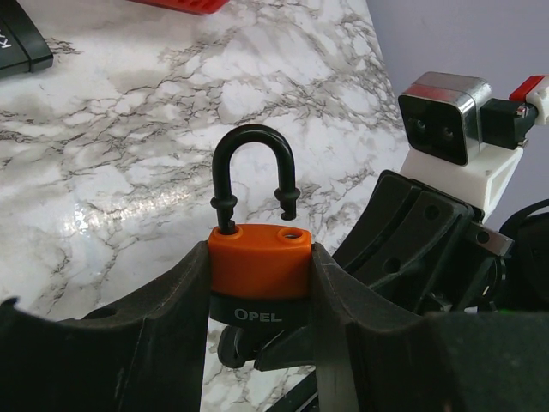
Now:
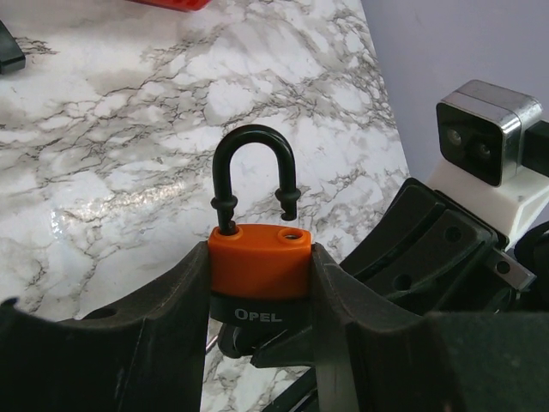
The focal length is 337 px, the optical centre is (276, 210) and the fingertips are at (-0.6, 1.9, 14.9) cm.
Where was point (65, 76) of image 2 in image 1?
[88, 75]
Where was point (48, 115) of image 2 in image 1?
[72, 111]
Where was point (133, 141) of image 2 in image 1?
[151, 137]
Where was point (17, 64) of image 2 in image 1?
[45, 63]
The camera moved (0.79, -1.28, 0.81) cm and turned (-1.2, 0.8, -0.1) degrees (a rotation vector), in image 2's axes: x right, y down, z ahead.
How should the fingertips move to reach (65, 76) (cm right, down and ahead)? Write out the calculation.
In image 1: (88, 75)
Lens distortion: small
With the camera's turn undone = (88, 75) rotated by (1.2, -0.8, 0.1) degrees = (80, 65)
Parallax in x = 80 - 65 = 15 px
Pixels from centre = 80 - 276 = -196 px
Depth = (focal length * move right - pixels from centre * move ahead) / parallax = (337 * 0.79 - (-196) * 0.81) / 15 = (266.23 - (-158.76)) / 15 = 424.99 / 15 = 28.3 cm
Right of the camera ~ -18.0 cm
Down from the camera ~ -11.3 cm
From the fingertips = (right, down, depth) - fingertips = (-18.0, -11.3, 28.3) - (-0.6, 1.9, 14.9) = (-17.4, -13.2, 13.4) cm
Between the fingers? no
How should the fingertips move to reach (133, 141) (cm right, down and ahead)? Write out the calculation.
In image 1: (151, 137)
Lens distortion: small
With the camera's turn undone = (151, 137) rotated by (1.2, -0.8, 0.1) degrees = (145, 129)
Parallax in x = 145 - 133 = 12 px
Pixels from centre = 145 - 276 = -131 px
Depth = (focal length * move right - pixels from centre * move ahead) / parallax = (337 * 0.79 - (-131) * 0.81) / 12 = (266.23 - (-106.11)) / 12 = 372.34 / 12 = 31.0 cm
Right of the camera ~ -13.3 cm
Down from the camera ~ -6.4 cm
From the fingertips = (right, down, depth) - fingertips = (-13.3, -6.4, 31.0) - (-0.6, 1.9, 14.9) = (-12.7, -8.3, 16.1) cm
Between the fingers? no
